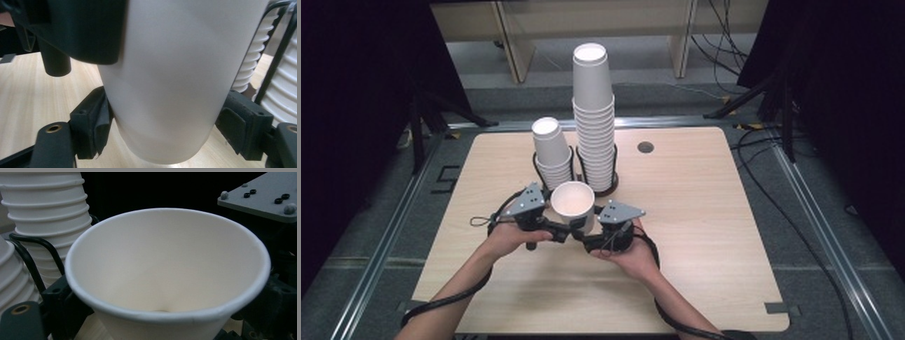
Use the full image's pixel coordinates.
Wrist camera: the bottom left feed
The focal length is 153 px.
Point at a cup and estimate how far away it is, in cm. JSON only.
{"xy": [168, 266], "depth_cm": 11.0}
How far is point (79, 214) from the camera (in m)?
0.17
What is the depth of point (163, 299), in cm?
12.5
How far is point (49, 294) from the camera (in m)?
0.06
